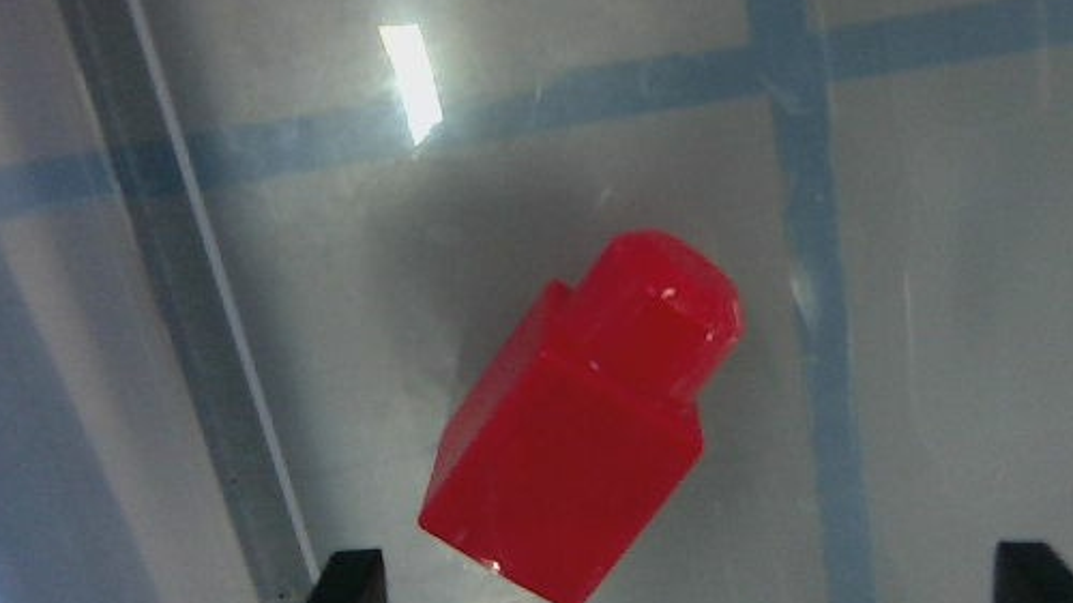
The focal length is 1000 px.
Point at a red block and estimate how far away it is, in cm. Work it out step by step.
Position in the image: (574, 436)
Edge pixels: (484, 564), (703, 261)
Span in the image = sqrt((703 - 484)**2 + (564 - 261)**2) = 374 px
True span ~ 6.0 cm
Distance = focal length * true span / span in the image = 1000 * 6.0 / 374 = 16.0 cm
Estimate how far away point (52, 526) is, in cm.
17.3
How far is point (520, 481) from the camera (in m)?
0.16
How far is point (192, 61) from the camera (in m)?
0.17
